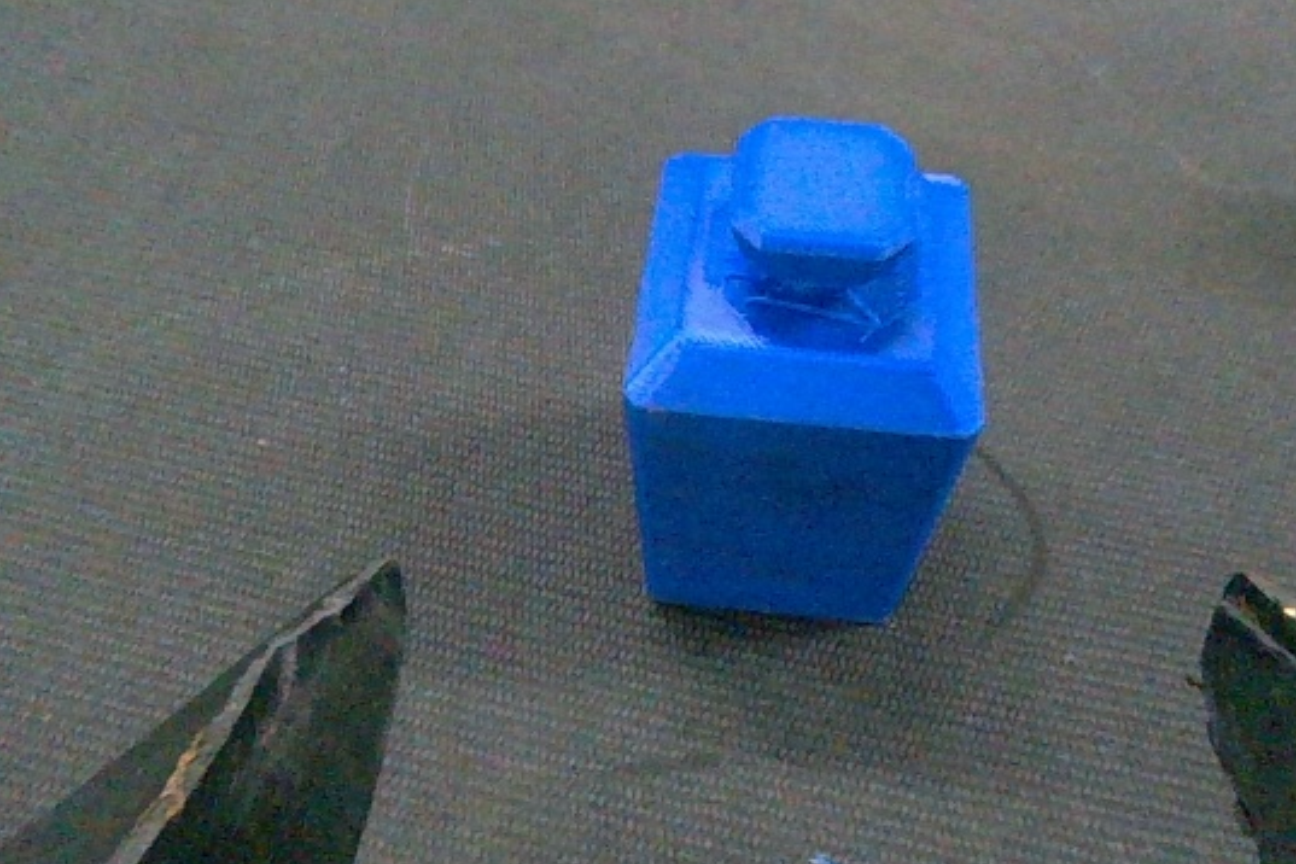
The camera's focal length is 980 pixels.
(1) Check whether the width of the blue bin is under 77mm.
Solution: yep
